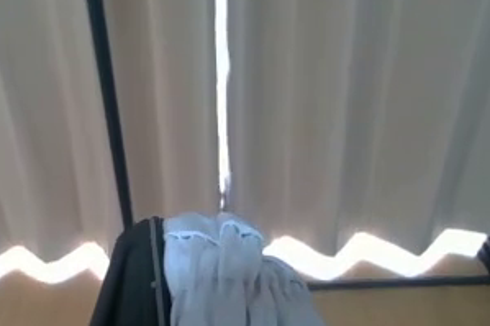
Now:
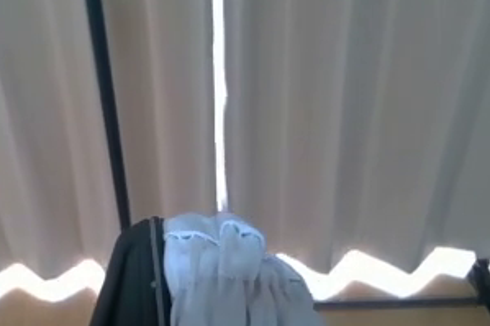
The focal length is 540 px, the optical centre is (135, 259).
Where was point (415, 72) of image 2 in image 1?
[427, 41]
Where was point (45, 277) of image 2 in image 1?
[45, 260]
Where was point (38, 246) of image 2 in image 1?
[37, 229]
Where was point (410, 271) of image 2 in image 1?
[419, 253]
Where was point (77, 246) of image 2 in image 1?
[77, 227]
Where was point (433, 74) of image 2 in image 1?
[446, 43]
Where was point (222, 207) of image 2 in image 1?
[225, 185]
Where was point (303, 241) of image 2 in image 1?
[309, 223]
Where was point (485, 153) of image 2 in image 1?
out of view
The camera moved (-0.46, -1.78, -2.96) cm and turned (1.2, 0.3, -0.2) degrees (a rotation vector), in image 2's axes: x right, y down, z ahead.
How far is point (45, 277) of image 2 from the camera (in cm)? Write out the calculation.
In image 1: (45, 260)
Lens distortion: small
With the camera's turn undone = (45, 260) rotated by (-1.2, -0.3, 0.2) degrees = (42, 271)
Shift in y = 271 - 277 = -6 px, too small to triangulate
Estimated depth ≈ 134.3 cm
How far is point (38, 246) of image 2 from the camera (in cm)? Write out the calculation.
In image 1: (37, 229)
Lens distortion: small
With the camera's turn undone = (37, 229) rotated by (-1.2, -0.3, 0.2) degrees = (34, 240)
Shift in y = 240 - 246 = -6 px, too small to triangulate
Estimated depth ≈ 128.7 cm
